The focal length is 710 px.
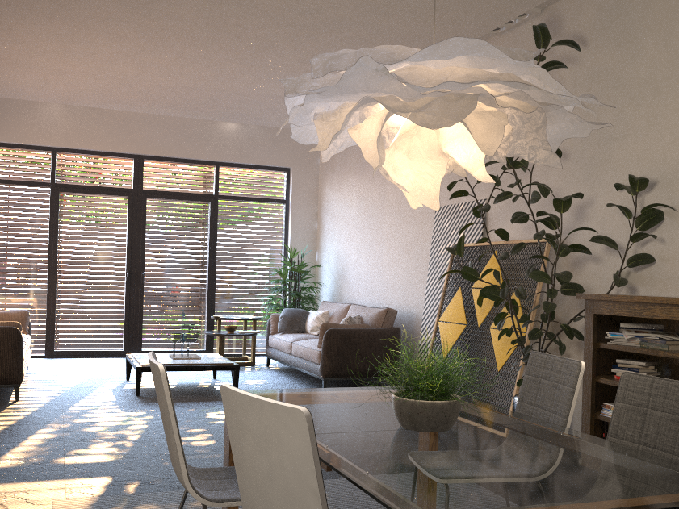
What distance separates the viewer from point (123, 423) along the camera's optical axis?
568 centimetres

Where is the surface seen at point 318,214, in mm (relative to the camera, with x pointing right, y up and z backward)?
(-328, 624, -11119)

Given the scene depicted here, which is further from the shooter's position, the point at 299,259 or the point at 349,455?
the point at 299,259

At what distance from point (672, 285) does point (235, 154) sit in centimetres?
723

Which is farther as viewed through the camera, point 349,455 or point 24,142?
point 24,142

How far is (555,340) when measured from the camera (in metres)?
5.26

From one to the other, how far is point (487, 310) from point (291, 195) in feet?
17.4

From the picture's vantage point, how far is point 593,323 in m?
4.79

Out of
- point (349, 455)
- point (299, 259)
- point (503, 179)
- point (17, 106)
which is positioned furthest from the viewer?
point (299, 259)

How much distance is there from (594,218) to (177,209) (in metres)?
6.68

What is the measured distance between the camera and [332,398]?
9.67 feet

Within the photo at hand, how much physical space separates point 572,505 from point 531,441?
656 mm

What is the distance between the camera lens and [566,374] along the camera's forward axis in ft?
9.53

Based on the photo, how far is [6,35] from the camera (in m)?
6.78

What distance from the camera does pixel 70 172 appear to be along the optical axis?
32.7 feet

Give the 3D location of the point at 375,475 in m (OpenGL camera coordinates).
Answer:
(0.09, -0.56, -1.81)

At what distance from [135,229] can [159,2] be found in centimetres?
489

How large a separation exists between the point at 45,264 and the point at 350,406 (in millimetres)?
8173

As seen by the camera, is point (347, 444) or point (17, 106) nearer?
point (347, 444)

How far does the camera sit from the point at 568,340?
563 cm

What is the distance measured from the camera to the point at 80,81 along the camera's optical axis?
835 cm

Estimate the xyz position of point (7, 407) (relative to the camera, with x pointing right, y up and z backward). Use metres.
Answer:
(-2.89, -1.34, -6.14)

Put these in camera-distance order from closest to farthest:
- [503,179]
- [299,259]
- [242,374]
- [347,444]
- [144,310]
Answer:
[347,444] < [503,179] < [242,374] < [144,310] < [299,259]
